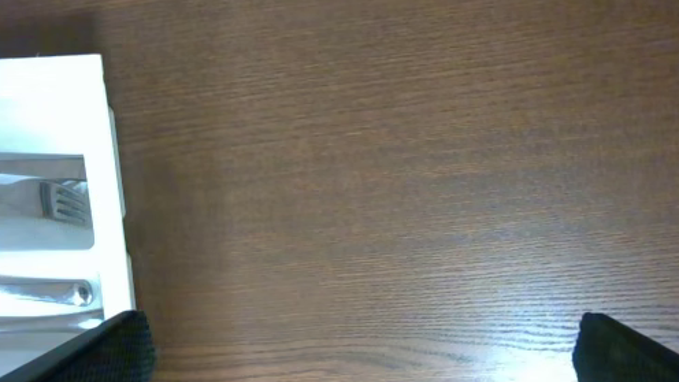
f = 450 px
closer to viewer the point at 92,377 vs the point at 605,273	point at 92,377
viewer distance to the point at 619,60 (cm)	27.2
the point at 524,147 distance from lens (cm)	28.7
